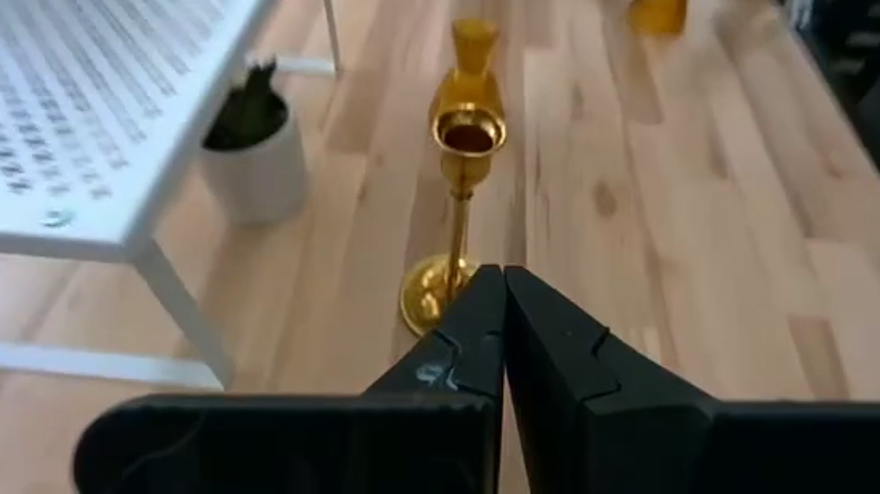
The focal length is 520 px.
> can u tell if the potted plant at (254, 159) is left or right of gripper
left
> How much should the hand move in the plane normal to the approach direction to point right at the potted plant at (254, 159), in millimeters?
left 148 mm, down 31 mm
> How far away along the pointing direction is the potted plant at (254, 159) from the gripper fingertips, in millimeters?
~239 mm
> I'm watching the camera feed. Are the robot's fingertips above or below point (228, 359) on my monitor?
above
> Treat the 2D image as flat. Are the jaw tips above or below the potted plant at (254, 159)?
below
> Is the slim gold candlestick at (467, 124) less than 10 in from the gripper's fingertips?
yes
